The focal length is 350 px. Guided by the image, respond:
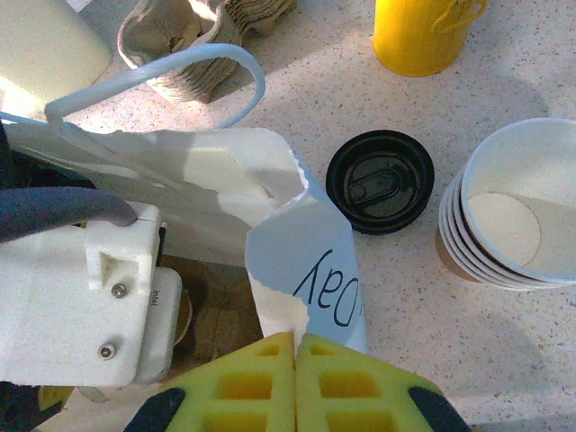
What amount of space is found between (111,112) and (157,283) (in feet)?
1.262

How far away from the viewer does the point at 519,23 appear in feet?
1.162

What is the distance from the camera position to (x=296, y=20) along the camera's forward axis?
0.412 m

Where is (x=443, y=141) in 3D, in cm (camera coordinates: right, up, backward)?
(14.9, 7.6, -34.0)

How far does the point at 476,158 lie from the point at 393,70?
215 millimetres

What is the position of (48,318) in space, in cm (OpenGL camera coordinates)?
(-7.7, -3.2, -11.2)

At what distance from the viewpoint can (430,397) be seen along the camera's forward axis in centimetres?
6.0

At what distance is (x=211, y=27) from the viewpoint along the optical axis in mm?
359

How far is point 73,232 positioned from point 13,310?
0.030 m

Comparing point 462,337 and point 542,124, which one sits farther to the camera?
point 462,337

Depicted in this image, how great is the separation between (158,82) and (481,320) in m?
0.361

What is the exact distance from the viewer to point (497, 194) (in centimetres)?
26.1

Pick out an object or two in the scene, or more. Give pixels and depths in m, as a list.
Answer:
- yellow cup (423, 31): 0.302 m
- table (405, 307): 0.310 m

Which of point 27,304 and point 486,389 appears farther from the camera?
point 486,389

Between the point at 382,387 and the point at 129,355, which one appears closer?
the point at 382,387

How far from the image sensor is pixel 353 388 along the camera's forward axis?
7.1cm

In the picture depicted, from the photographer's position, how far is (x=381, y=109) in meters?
0.362

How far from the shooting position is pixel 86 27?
41.9 cm
